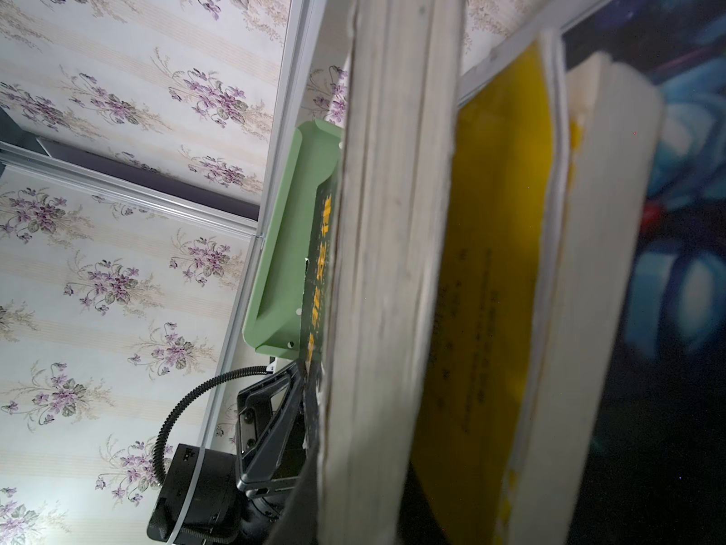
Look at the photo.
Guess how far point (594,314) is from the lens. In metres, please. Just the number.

0.067

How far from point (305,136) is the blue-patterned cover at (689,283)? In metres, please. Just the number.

0.261

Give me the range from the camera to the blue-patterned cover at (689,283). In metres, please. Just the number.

0.060

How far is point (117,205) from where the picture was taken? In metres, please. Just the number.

0.720

